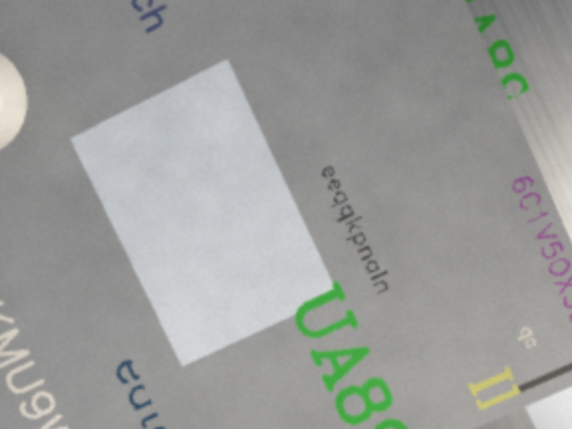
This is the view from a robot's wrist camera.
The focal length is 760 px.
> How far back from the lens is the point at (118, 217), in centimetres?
21.6
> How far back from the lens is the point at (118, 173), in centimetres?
21.6
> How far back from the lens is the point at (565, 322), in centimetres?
24.5
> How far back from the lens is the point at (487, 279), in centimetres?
24.0
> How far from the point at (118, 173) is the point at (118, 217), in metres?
0.013
